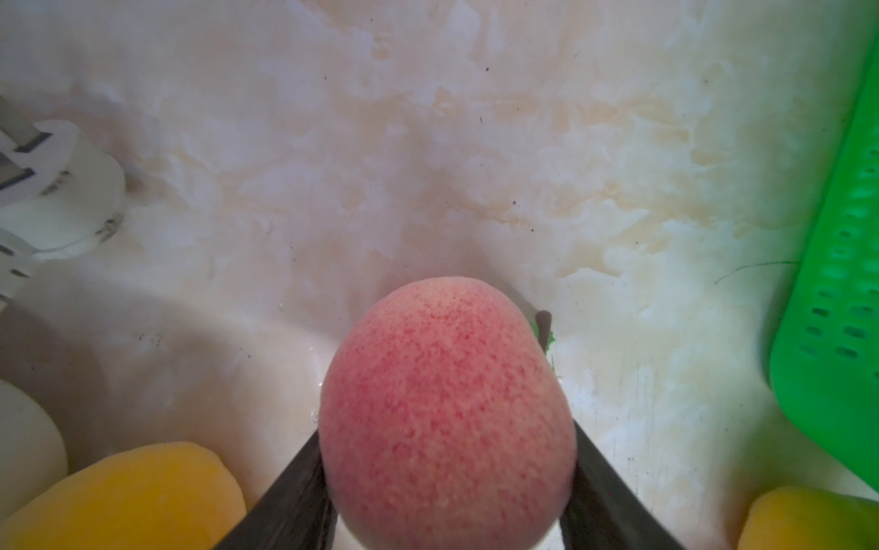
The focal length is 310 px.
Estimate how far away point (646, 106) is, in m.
0.12
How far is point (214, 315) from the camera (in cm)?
11.8
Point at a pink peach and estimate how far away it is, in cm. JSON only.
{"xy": [442, 381], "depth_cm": 6.4}
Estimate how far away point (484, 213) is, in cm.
12.1
